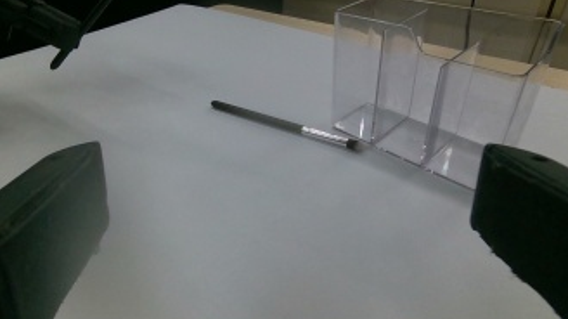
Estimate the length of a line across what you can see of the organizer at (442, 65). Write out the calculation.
Actual size ≈ 11.6 cm
Edges: (427, 169), (451, 6)
Size in the image = √((451 − 427)² + (169 − 6)²) = 165 px
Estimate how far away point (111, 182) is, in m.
0.28
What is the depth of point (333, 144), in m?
0.31
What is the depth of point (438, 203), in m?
0.24
